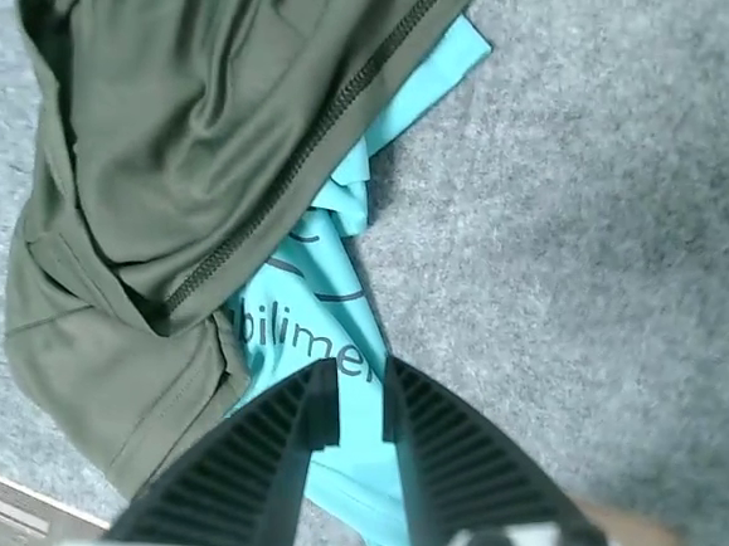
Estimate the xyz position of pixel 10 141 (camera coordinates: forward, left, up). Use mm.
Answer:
(292, 180, 67)

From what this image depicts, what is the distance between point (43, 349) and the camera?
26.3 centimetres

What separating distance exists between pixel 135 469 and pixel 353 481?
0.351 feet

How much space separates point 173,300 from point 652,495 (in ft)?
0.689

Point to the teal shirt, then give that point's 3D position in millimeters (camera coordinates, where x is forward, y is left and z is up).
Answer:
(327, 244), at (241, 16, 12)

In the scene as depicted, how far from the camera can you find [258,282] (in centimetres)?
23.4

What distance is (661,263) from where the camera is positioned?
8.94 inches

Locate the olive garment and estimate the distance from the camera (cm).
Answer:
(197, 140), 22.6 cm

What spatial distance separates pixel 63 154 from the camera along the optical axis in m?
0.230

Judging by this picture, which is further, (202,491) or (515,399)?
(515,399)

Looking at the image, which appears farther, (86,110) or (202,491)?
(86,110)

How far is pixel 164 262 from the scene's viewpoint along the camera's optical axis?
0.221 meters

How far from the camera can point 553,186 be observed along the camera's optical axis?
0.770ft

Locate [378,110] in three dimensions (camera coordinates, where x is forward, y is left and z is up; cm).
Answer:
(22.7, -0.6, 6.5)

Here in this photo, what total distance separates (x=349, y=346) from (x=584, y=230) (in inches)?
4.25

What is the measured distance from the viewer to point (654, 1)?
223 millimetres

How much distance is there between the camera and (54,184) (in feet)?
0.806

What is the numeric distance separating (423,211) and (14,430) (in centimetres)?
24.0

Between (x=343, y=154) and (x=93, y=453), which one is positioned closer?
(x=343, y=154)
